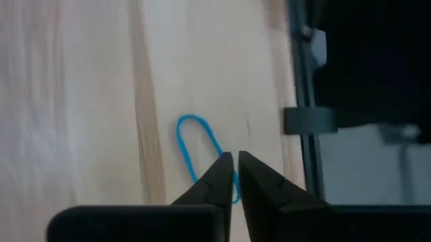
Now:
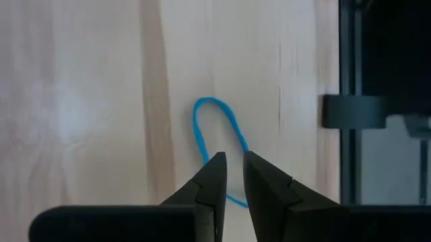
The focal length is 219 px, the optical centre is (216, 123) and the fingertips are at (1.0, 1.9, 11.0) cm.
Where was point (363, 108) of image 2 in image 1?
[318, 116]
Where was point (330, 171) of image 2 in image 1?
[296, 171]
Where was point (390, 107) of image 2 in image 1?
[341, 115]
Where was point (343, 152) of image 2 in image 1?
[305, 154]
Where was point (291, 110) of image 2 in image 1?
[258, 121]
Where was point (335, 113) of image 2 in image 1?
[294, 121]
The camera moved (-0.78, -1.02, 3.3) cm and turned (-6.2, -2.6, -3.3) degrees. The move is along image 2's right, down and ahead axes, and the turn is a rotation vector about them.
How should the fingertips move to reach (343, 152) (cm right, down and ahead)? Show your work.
Same point in image 1: (305, 154)
Lens distortion: small
Without the rotation = (305, 154) rotated by (6.2, 2.6, 3.3) degrees = (314, 136)
Disparity in x = 314 - 343 = -29 px
Pixels from centre = 314 - 216 = 98 px
Depth = (focal length * move right - pixels from centre * move ahead) / disparity = (219 * (-0.78) - 98 * 3.3) / (-29) = (-170.82 - 323.4) / (-29) = -494.22 / (-29) = 17.0 cm
Right of the camera = (x - centre x) * depth / focal length = (343 - 216) * 17.0 / 219 = 9.9 cm
Down from the camera = (y - centre y) * depth / focal length = (152 - 123) * 17.0 / 219 = 2.3 cm
Offset = (right, down, depth) - fingertips = (9.9, 2.3, 17.0) - (1.0, 1.9, 11.0) = (8.9, 0.4, 6.0) cm
Would closing now pinch that exact spot? no
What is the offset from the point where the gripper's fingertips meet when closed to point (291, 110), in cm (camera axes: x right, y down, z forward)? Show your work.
Same point in image 1: (258, 121)
Lens distortion: small
Without the rotation = (258, 121) rotated by (6.2, 2.6, 3.3) degrees = (269, 100)
Disparity in x = 269 - 291 = -22 px
Pixels from centre = 269 - 216 = 53 px
Depth = (focal length * move right - pixels from centre * move ahead) / disparity = (219 * (-0.78) - 53 * 3.3) / (-22) = (-170.82 - 174.9) / (-22) = -345.72 / (-22) = 15.7 cm
Right of the camera = (x - centre x) * depth / focal length = (291 - 216) * 15.7 / 219 = 5.4 cm
Down from the camera = (y - centre y) * depth / focal length = (110 - 123) * 15.7 / 219 = -0.9 cm
Offset = (right, down, depth) - fingertips = (5.4, -0.9, 15.7) - (1.0, 1.9, 11.0) = (4.4, -2.8, 4.7) cm
Would closing now pinch that exact spot? no
